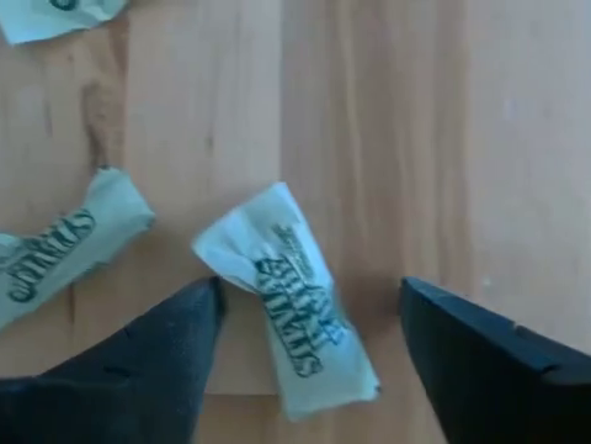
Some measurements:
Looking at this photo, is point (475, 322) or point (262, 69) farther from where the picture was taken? point (262, 69)
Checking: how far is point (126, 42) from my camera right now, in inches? 4.4
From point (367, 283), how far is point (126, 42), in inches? 3.8
